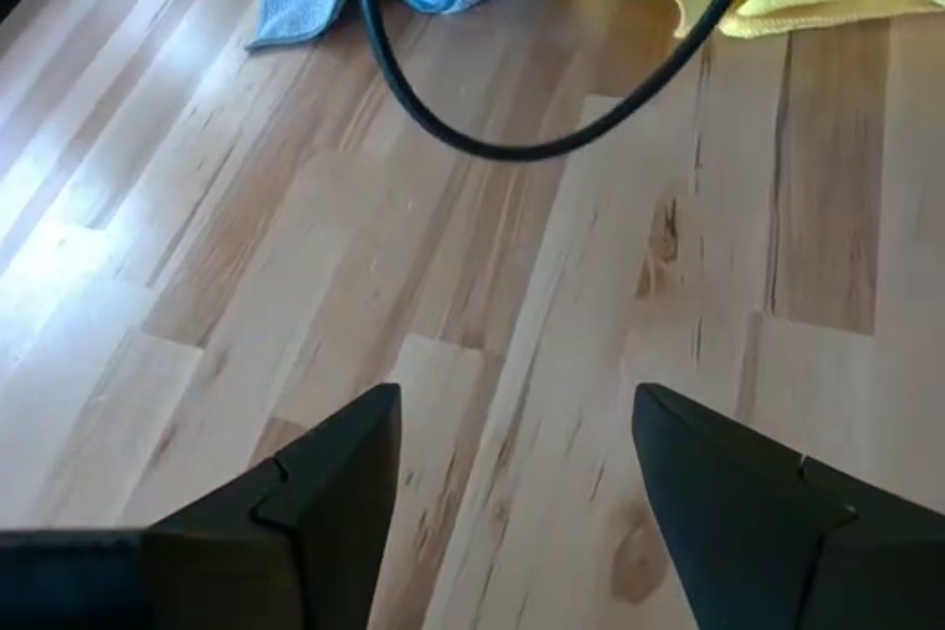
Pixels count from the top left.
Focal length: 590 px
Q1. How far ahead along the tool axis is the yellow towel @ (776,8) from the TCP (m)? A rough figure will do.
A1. About 0.21 metres.

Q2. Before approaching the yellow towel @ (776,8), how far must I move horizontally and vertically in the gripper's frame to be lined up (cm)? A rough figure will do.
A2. It's 13 centimetres to the right and 10 centimetres up in the gripper's frame.

